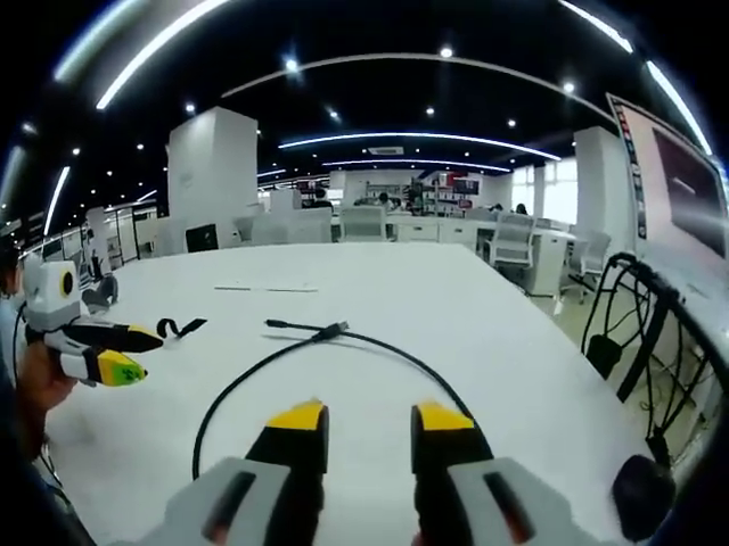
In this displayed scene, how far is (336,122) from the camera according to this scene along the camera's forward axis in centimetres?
395.2

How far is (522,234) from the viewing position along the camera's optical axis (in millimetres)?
2036

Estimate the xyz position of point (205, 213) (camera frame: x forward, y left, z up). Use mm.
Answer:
(2440, 2066, 972)

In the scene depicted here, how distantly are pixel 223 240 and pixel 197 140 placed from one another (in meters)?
1.475

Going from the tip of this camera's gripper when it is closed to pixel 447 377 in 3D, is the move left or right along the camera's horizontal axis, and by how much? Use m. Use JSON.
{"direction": "right", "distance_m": 0.076}

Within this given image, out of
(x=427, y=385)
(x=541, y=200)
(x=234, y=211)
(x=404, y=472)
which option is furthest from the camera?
(x=541, y=200)

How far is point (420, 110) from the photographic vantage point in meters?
3.430

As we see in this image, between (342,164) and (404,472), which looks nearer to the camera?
(404,472)

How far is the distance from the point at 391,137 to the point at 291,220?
15.883 feet

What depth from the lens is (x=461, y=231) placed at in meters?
2.265

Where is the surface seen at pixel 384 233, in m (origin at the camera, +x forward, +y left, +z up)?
(2.259, -0.162, 0.534)

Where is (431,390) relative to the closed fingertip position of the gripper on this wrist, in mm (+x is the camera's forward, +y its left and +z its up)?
(96, -54, -49)

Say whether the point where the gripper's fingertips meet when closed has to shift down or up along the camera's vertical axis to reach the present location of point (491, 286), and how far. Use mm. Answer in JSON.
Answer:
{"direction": "up", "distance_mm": 63}

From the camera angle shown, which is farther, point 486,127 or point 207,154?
point 486,127

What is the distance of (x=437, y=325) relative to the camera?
13.84 inches

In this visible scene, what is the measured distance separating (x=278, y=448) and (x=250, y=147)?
3963mm

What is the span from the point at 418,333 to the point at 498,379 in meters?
0.134

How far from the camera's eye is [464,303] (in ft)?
1.401

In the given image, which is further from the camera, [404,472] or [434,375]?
[434,375]

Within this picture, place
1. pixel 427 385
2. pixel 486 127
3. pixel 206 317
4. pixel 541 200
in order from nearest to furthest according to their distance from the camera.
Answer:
pixel 427 385
pixel 206 317
pixel 486 127
pixel 541 200

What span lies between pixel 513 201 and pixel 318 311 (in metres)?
7.012

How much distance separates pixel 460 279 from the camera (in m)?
0.562

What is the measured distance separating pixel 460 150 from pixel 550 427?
6564mm

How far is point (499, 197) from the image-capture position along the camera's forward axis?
5.489 metres

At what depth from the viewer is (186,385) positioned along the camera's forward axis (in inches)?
8.32

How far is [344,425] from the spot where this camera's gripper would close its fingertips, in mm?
93

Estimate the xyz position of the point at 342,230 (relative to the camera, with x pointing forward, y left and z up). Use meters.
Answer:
(2.317, 0.250, 0.584)
